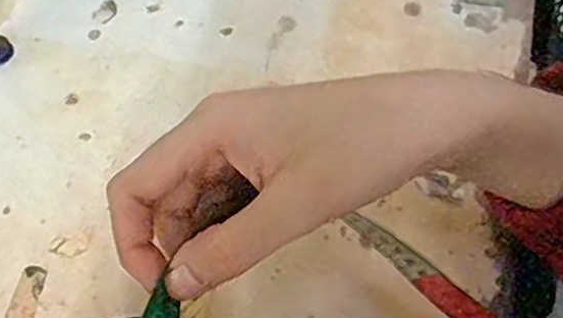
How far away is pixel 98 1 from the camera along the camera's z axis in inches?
18.82

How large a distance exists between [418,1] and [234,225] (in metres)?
0.301

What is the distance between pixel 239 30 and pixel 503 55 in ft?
0.588

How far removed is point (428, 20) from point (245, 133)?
0.279 m

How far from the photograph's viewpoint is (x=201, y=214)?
0.258m

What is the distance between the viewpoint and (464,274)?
0.402m

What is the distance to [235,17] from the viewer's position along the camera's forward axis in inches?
18.58

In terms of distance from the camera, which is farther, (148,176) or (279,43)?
(279,43)

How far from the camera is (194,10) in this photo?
476 mm

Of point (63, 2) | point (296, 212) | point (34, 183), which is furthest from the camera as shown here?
point (63, 2)

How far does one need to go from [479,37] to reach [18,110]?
0.317 meters

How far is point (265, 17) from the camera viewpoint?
47.2cm

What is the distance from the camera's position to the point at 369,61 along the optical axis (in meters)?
0.460

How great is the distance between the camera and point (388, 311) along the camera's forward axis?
0.391 meters

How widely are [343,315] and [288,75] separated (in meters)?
0.162

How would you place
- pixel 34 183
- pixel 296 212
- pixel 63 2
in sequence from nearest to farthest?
pixel 296 212
pixel 34 183
pixel 63 2

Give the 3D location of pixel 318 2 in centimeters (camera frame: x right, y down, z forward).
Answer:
(2.6, -11.2, 47.5)

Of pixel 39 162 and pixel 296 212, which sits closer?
pixel 296 212

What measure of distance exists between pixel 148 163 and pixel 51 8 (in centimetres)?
29.2

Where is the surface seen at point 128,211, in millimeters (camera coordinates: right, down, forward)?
(-54, 18, 234)

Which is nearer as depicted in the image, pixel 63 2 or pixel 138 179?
pixel 138 179

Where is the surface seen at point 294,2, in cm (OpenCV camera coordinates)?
(0.9, -11.2, 47.5)

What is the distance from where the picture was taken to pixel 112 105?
44.7 centimetres
